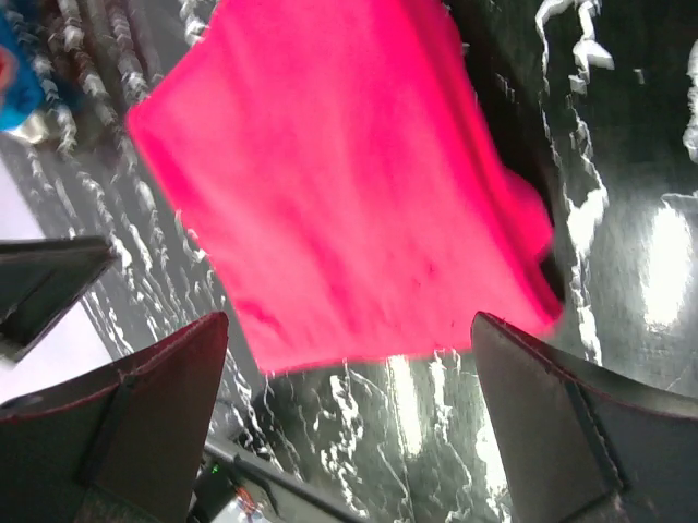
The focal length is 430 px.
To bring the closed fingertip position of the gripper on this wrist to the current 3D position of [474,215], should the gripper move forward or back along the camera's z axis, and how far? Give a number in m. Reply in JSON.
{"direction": "forward", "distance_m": 0.035}

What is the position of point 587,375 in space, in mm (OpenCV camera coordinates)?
(49, 23, 88)

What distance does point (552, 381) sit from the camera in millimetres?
90

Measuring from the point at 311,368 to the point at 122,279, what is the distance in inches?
12.11

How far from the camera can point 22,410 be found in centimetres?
6.7

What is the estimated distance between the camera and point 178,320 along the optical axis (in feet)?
1.630

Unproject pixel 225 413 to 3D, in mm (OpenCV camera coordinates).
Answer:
(-165, 190, 547)

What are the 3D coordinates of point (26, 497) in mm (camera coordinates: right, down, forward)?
(-47, 33, 61)

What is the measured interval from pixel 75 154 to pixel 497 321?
1.607ft

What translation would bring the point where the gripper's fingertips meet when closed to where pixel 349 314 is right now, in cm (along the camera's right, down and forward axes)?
(-0.1, 1.0, 11.4)

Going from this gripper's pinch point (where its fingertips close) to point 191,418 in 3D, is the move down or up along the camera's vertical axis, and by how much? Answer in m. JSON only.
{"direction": "down", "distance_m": 0.022}

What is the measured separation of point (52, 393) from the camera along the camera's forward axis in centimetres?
7.9

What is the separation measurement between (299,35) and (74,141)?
0.357 m

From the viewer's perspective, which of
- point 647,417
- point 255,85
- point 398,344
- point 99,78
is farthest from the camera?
point 99,78

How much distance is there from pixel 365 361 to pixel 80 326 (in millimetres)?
614

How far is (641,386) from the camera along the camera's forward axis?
0.273ft

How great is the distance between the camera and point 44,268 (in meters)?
0.269

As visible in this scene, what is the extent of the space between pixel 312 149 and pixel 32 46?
36.1 centimetres

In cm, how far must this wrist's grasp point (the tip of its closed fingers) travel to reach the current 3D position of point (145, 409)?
7.4

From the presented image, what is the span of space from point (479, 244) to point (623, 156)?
0.067m

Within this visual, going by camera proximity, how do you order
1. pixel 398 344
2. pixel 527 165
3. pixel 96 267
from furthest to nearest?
pixel 96 267 > pixel 398 344 > pixel 527 165

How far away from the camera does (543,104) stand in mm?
181

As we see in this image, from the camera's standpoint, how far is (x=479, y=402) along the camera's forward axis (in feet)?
0.927

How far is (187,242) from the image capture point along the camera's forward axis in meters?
0.403

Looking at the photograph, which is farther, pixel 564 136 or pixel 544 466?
pixel 564 136

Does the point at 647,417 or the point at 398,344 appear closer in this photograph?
the point at 647,417

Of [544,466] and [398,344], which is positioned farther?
[398,344]
